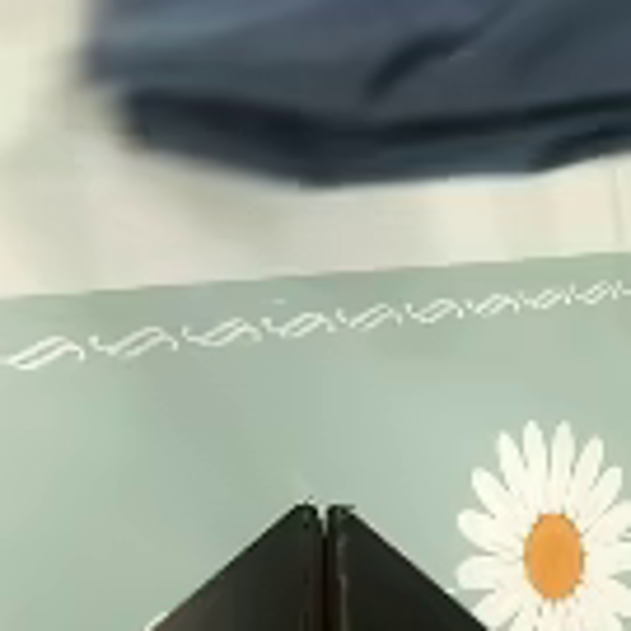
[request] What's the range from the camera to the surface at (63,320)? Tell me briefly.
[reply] Looks like 36.5 centimeters.
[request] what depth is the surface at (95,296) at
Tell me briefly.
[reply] Close to 37.4 centimeters.
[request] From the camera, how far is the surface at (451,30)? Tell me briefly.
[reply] Somewhere near 49.0 centimeters.
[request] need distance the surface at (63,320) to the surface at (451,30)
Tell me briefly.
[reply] 22.5 centimeters
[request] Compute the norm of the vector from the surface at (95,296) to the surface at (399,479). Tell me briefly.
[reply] The distance is about 14.1 centimeters.
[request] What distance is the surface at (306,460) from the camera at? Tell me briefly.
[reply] About 41.2 centimeters from the camera.
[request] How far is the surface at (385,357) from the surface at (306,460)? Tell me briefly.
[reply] ~5.7 centimeters
